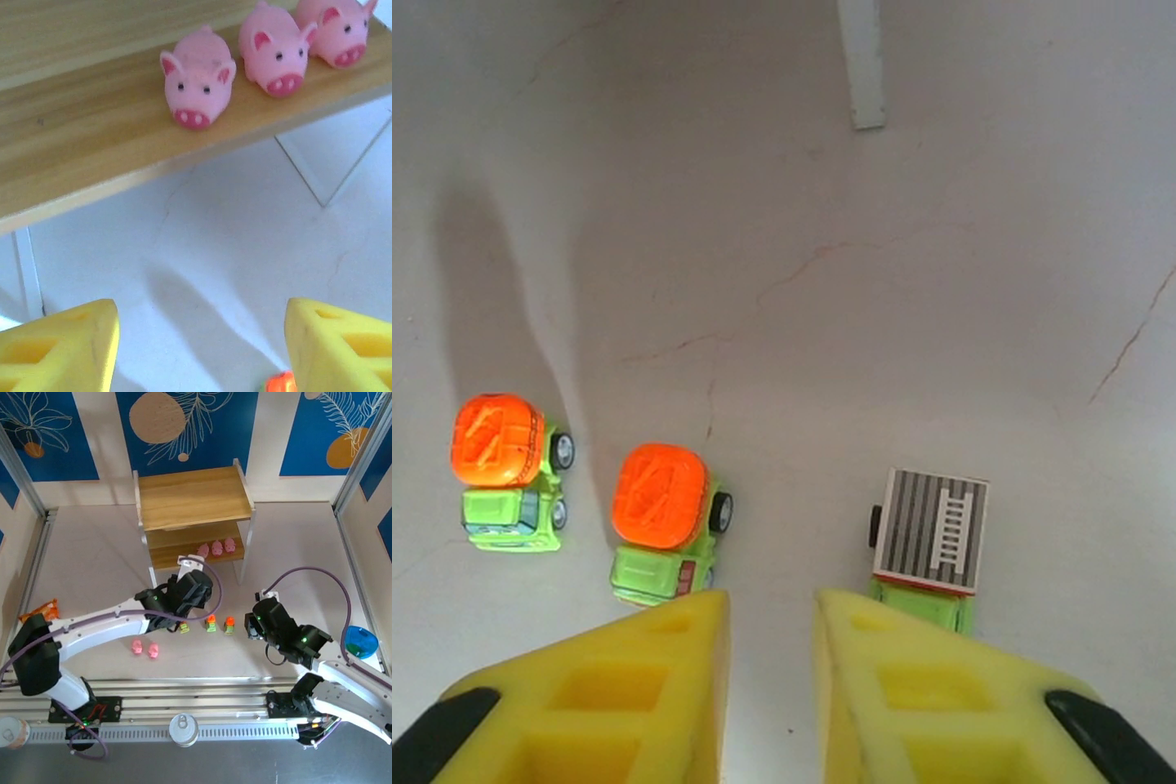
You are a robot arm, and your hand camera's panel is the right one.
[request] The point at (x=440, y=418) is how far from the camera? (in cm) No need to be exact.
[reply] 24
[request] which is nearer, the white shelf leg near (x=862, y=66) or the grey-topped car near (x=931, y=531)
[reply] grey-topped car
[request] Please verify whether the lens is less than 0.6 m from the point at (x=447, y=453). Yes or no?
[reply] yes
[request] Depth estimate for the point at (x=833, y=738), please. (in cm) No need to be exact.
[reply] 7
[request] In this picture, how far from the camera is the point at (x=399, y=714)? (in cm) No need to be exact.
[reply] 21
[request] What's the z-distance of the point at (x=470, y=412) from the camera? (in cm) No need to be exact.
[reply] 20
